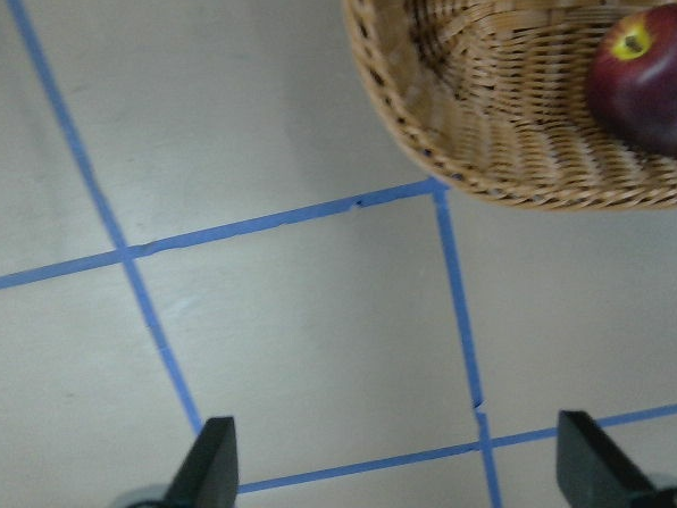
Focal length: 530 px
**Question:** In the tool frame, what's the up-or-down component of the offset to the red apple from the tool axis? Report lengths in millimeters.
**Answer:** Up 131 millimetres

**Question:** Would the red apple remain out ahead of the end effector after it moves 70 millimetres forward?
**Answer:** Yes

**Question:** I need to line up with the red apple. How far sideways? Report lengths in millimeters.
**Answer:** Right 151 millimetres

